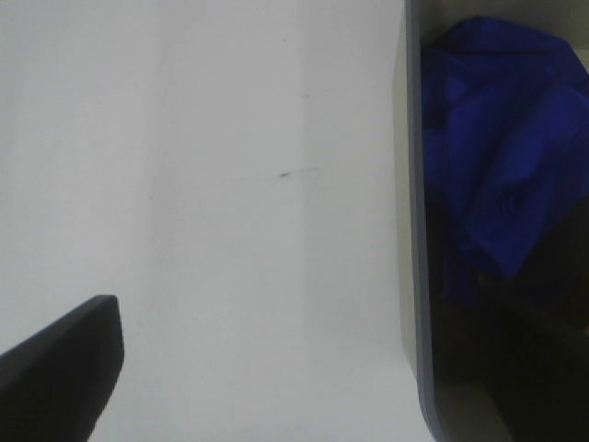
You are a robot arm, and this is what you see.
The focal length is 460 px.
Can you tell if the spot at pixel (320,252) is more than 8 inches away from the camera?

yes

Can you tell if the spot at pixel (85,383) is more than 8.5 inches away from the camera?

no

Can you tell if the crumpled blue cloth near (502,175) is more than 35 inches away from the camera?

no

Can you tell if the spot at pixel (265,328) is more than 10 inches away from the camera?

yes

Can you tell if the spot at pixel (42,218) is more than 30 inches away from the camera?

no

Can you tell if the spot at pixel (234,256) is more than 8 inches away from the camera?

yes

